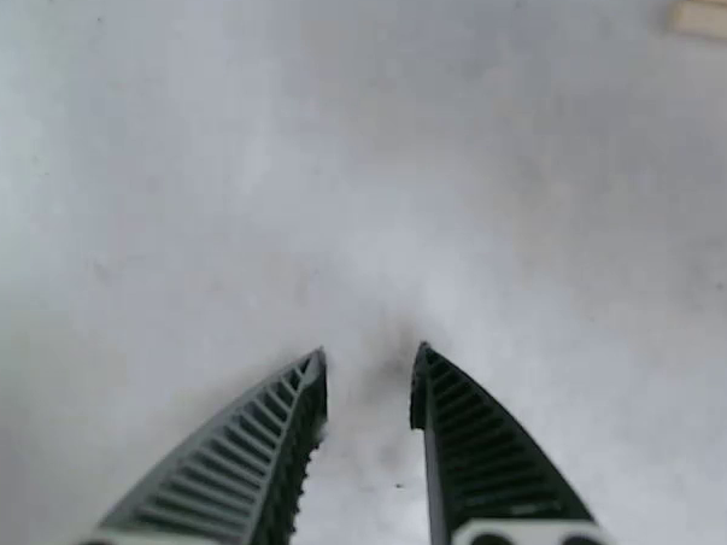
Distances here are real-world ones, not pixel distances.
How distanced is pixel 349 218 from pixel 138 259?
0.189ft

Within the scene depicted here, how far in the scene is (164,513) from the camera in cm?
8.3

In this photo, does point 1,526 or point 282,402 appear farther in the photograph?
point 1,526

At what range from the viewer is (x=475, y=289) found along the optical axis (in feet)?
0.431

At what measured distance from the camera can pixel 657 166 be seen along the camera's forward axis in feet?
0.403

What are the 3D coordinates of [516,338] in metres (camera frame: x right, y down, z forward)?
(0.037, 0.016, 0.131)

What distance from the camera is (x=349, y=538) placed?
142 mm

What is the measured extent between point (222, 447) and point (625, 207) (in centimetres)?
10.0

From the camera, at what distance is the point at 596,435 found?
0.429ft

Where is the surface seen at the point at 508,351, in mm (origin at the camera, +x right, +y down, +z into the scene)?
(35, 19, 132)

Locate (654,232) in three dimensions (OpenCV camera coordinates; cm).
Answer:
(6.6, -0.9, 12.4)

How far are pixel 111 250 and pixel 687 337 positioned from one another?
5.66 inches

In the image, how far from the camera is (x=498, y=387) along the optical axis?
133 millimetres

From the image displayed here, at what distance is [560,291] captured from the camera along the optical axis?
0.129 meters

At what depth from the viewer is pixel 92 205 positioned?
14.4 cm

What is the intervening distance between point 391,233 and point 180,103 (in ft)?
0.206

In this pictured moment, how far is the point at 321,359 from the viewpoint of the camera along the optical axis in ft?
0.436

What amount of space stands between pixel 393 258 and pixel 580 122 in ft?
0.172

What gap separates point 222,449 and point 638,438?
0.096m
